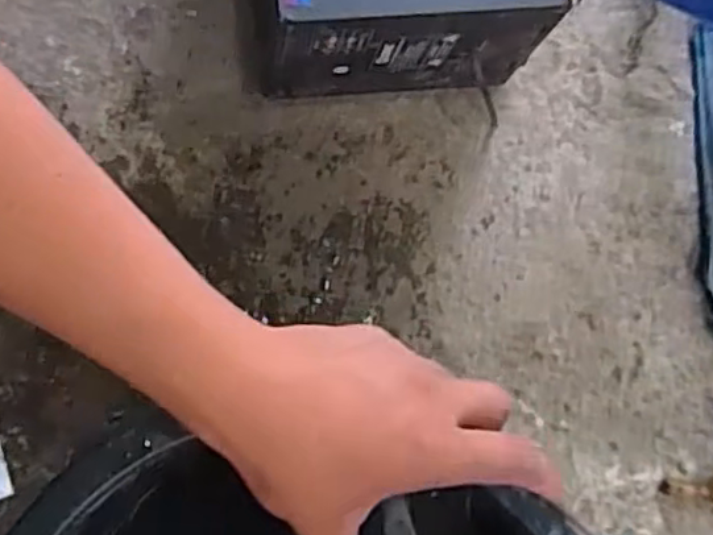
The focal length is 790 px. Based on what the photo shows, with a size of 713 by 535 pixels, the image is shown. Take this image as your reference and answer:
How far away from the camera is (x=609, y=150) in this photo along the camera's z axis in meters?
0.728

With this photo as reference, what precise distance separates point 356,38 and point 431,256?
7.97 inches

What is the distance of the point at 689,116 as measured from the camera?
0.744 metres

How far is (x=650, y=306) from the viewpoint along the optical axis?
0.717 meters

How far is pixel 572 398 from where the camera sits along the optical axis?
695 mm

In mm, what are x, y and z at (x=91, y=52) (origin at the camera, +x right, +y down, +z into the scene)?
(-236, -192, 658)

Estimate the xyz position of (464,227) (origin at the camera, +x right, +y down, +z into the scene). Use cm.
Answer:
(8.9, -3.8, 69.8)

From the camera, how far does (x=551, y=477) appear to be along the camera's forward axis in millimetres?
386

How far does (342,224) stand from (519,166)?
16.7cm

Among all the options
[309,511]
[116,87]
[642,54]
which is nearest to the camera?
[309,511]

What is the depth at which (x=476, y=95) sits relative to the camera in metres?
0.715

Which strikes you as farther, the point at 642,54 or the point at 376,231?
the point at 642,54

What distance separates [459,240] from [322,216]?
119 millimetres

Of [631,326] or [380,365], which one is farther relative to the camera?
[631,326]

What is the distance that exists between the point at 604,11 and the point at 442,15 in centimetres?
26.4

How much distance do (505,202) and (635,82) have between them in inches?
6.67

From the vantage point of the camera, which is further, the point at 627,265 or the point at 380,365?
the point at 627,265

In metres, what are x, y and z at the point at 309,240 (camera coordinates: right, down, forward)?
(-0.043, -0.025, 0.678)

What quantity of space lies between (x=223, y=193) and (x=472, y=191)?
21.7cm

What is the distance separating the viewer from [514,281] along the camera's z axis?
70.1cm

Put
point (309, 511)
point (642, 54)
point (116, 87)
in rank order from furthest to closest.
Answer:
point (642, 54)
point (116, 87)
point (309, 511)

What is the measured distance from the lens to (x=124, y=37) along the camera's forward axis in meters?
0.665

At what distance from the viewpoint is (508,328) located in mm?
695
